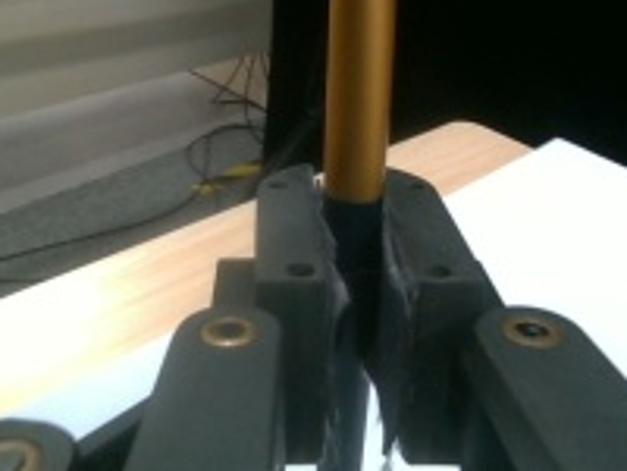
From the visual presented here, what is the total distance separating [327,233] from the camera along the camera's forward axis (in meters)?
0.09

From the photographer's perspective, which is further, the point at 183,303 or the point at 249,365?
the point at 183,303

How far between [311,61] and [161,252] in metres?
1.13

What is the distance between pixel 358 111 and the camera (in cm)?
9.0

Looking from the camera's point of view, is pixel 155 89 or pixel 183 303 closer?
pixel 183 303

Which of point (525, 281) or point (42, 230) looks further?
point (42, 230)

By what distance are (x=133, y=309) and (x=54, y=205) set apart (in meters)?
1.37

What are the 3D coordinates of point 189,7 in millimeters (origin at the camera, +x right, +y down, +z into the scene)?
(-325, -594, 1721)

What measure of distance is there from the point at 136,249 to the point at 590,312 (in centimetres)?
30.4

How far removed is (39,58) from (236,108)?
83.0cm

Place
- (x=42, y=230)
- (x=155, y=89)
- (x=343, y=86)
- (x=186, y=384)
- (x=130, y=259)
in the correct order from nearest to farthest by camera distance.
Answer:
1. (x=186, y=384)
2. (x=343, y=86)
3. (x=130, y=259)
4. (x=42, y=230)
5. (x=155, y=89)

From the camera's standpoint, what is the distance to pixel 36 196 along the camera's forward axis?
1683 mm

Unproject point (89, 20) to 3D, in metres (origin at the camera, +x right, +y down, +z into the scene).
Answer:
(-0.519, -0.496, 1.510)

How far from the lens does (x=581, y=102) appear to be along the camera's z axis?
123.6 centimetres

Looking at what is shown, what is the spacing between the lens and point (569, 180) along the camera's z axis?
0.59 metres

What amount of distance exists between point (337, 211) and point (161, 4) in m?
1.69

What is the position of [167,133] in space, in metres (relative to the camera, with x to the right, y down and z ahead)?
(-0.441, -0.308, 2.011)

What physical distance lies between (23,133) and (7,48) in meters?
0.41

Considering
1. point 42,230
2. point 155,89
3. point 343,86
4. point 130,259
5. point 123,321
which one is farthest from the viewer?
point 155,89

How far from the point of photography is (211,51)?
1.86 metres

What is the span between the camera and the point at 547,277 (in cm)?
47.3

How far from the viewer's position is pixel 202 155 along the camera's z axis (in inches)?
78.83

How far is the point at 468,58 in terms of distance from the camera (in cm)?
139.7
